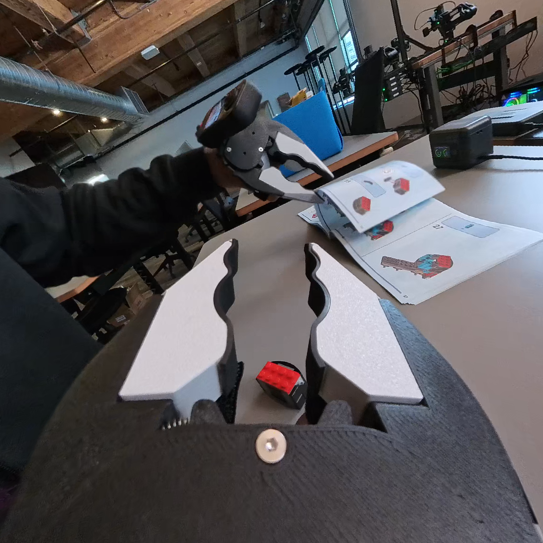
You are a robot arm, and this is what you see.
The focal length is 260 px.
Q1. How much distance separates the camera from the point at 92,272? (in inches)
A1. Estimated at 17.2 in.

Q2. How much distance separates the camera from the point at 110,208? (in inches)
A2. Estimated at 15.3 in.

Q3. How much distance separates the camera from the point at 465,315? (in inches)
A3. Estimated at 7.5 in.

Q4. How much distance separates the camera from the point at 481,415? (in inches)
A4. Estimated at 2.4 in.

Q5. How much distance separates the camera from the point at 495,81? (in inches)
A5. Estimated at 87.5 in.

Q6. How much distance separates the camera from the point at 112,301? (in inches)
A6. Estimated at 80.9 in.

